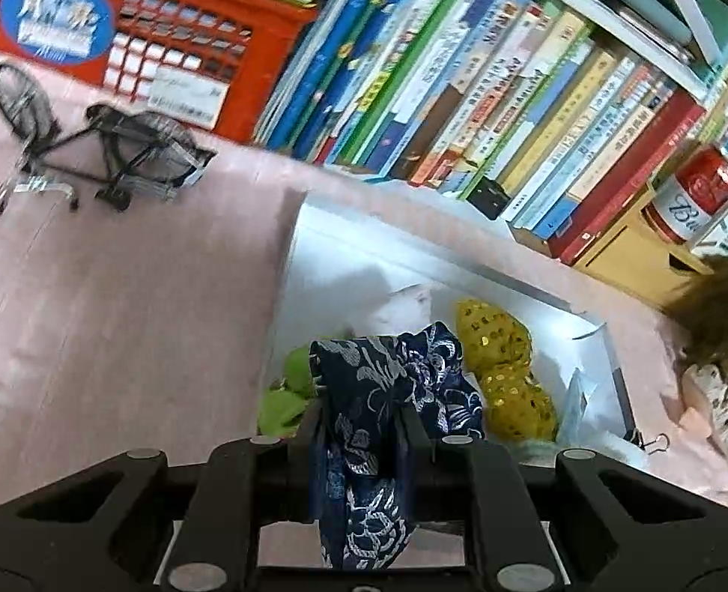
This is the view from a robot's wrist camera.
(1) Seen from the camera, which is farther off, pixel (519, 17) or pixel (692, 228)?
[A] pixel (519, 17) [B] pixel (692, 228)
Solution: [B] pixel (692, 228)
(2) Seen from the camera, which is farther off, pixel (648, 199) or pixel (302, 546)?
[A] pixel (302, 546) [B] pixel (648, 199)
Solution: [B] pixel (648, 199)
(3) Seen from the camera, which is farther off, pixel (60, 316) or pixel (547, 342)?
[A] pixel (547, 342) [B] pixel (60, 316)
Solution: [A] pixel (547, 342)
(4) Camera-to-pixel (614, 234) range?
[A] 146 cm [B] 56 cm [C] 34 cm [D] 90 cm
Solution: [B] 56 cm
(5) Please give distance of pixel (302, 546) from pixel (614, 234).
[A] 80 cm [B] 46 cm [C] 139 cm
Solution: [B] 46 cm
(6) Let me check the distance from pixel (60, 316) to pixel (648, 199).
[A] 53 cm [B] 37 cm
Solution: [A] 53 cm
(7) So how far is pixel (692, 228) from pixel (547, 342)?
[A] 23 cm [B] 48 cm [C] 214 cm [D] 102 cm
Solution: [A] 23 cm
